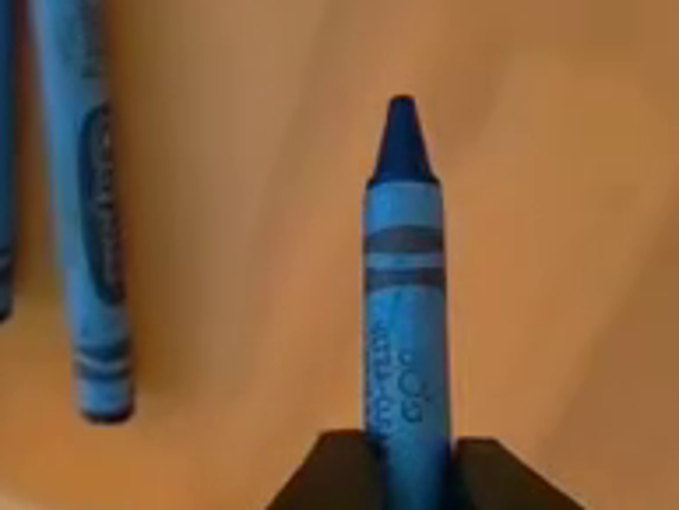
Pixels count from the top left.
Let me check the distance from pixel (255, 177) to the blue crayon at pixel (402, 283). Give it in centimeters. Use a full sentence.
From pixel (255, 177) to the blue crayon at pixel (402, 283) it is 5.3 cm.
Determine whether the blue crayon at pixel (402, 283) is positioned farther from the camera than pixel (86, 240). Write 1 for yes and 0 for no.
0
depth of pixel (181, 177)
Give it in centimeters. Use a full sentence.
Pixel (181, 177) lies at roughly 15.4 cm from the camera.
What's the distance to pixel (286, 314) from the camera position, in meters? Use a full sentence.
The z-distance from the camera to pixel (286, 314) is 0.158 m.
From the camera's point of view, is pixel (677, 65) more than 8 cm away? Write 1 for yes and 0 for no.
1
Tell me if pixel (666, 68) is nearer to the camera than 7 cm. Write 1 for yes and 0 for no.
0
